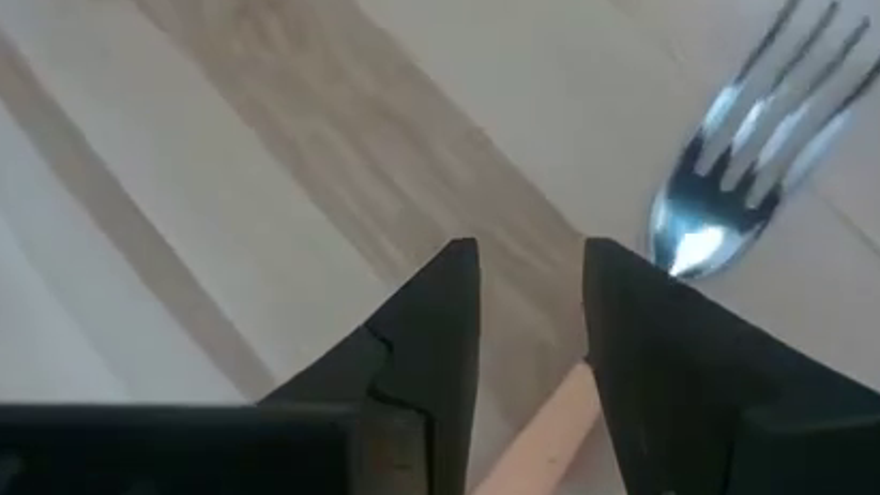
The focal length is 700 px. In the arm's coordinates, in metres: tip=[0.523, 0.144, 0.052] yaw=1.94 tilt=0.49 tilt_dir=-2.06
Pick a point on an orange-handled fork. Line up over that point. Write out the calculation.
Orange-handled fork: pixel (752, 161)
Where the gripper would land: (592, 226)
Gap right in the image ≈ 0.035 m
Gap up in the image ≈ 0.015 m
Image right, in the arm's axes = (cos(yaw), sin(yaw)) = (cos(1.94), sin(1.94)) = (-0.361, 0.933)
Image up, in the arm's axes = (-sin(yaw), cos(yaw)) = (-0.933, -0.361)
Move = gap right · image right + gap up · image up = 0.035 · (-0.361, 0.933) + 0.015 · (-0.933, -0.361) = (-0.027, 0.027) m
Target = tip + move = (0.523, 0.144) + (-0.027, 0.027) = (0.496, 0.171) m
Distance to move = √((-0.027)² + 0.027²) = 0.038 m
Lined up to begin with (within 0.02 m)? 0.038 ≥ 0.02, so no
